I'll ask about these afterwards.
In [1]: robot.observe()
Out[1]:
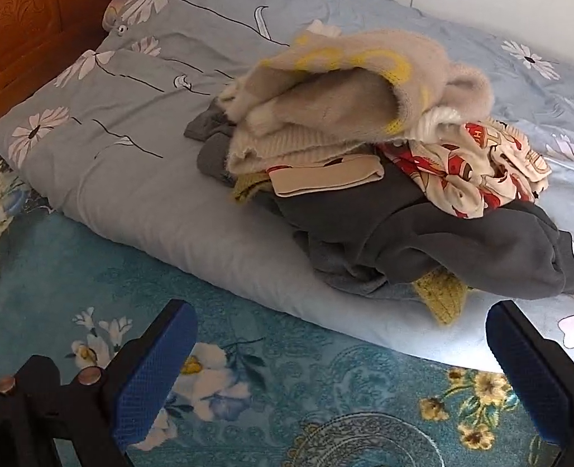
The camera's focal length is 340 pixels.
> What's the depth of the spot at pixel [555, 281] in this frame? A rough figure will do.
27 cm
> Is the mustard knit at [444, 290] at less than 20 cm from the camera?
No
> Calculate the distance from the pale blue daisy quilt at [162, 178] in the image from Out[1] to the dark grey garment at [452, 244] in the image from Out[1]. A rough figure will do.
37 cm
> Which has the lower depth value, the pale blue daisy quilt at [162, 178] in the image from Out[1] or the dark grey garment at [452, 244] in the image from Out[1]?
The dark grey garment
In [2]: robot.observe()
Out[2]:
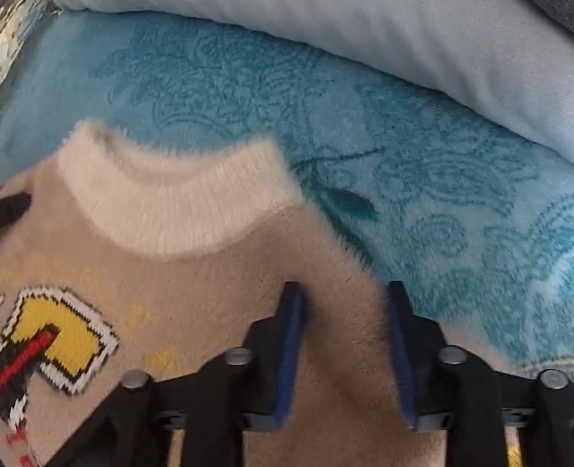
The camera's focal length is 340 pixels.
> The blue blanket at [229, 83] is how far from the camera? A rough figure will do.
17 cm
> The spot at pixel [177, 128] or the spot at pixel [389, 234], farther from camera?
The spot at pixel [177, 128]
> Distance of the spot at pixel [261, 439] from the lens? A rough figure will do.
11 cm
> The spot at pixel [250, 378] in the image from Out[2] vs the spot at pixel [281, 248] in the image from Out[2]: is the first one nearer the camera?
Yes
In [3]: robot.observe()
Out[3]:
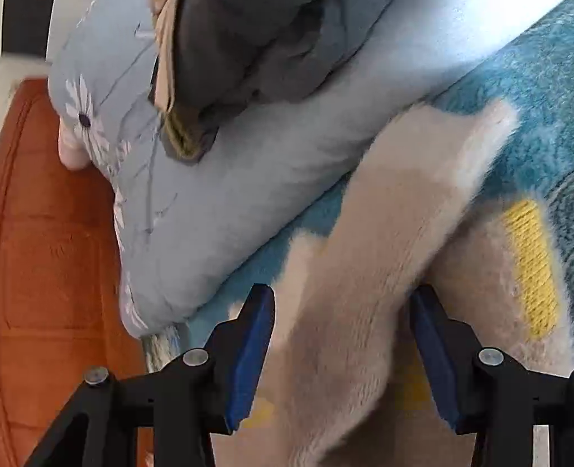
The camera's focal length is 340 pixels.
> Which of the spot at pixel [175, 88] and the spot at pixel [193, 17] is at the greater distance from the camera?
The spot at pixel [175, 88]
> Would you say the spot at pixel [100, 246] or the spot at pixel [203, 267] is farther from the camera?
The spot at pixel [100, 246]
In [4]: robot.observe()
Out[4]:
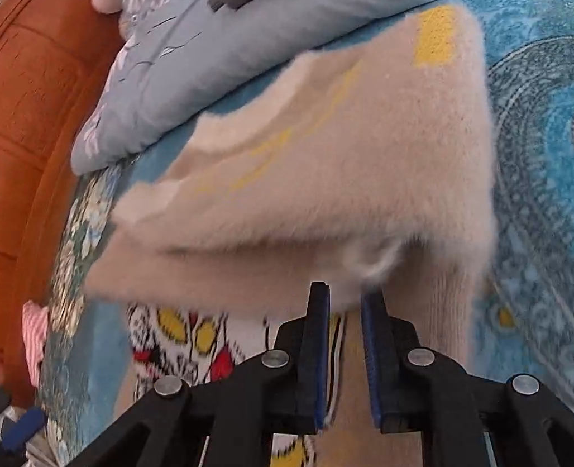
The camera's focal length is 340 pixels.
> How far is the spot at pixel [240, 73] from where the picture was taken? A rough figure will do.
32 cm
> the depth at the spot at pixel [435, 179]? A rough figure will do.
10 cm
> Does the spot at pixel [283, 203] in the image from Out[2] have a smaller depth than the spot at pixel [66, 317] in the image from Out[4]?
Yes
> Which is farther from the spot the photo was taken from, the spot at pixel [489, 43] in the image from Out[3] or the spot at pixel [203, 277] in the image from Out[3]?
The spot at pixel [203, 277] in the image from Out[3]
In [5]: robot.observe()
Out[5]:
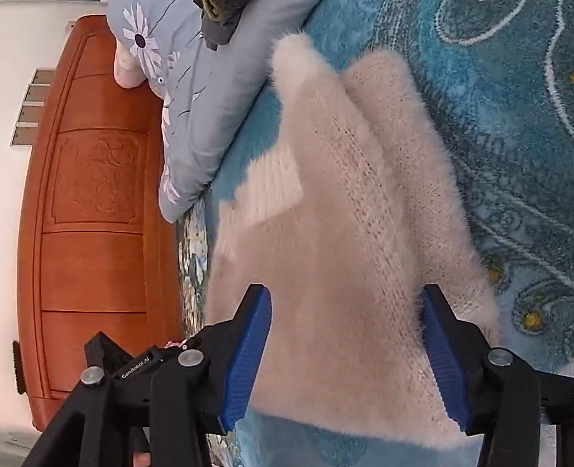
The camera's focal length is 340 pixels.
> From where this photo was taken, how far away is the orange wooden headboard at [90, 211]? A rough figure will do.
105 cm
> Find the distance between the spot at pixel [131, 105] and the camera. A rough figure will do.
118 cm
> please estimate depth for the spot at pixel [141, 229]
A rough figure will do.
110 cm
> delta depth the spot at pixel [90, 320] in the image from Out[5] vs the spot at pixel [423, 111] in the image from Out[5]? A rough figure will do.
80 cm
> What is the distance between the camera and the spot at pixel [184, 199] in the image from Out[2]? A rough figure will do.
15 cm
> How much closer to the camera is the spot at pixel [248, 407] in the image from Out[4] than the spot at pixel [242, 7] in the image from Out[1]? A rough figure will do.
59 cm
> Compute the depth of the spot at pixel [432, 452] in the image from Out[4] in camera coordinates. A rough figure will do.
5 cm
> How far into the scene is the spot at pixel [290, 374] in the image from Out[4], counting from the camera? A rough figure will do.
8 cm
